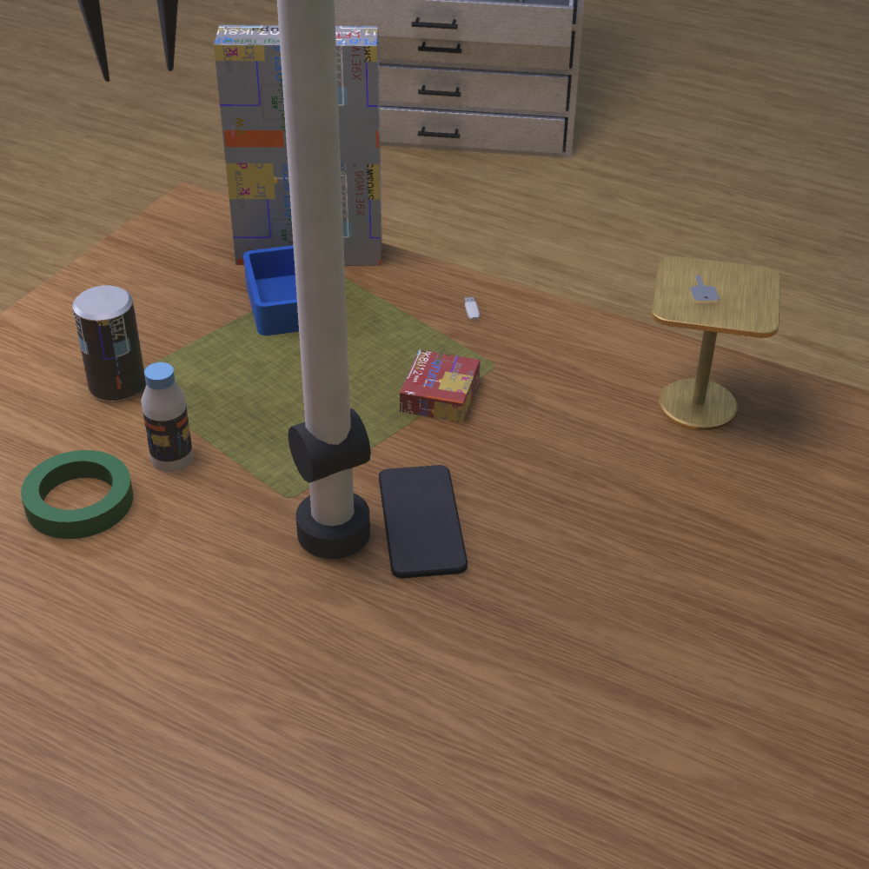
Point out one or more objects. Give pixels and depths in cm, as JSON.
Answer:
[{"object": "box", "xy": [440, 386], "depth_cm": 154.5}]

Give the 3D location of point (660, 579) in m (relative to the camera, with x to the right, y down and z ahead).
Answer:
(0.227, 0.145, 1.358)

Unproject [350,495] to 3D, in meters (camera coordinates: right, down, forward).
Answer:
(-0.084, 0.061, 1.352)

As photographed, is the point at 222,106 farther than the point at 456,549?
Yes

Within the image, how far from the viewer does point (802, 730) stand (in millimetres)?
1216

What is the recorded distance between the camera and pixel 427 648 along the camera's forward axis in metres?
1.28

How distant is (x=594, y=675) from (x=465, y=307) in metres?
0.60

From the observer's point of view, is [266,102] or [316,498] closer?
[316,498]

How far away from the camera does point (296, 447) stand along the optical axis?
1.31m

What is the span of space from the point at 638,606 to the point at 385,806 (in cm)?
33.5

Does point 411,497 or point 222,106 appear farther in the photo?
point 222,106

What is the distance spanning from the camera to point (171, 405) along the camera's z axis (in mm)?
1421

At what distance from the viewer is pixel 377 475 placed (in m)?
1.47

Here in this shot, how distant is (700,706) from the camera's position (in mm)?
1235

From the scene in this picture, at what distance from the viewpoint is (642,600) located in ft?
4.38

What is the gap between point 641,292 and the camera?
288.1cm

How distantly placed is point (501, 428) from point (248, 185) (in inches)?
18.52

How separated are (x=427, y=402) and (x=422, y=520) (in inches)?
7.03
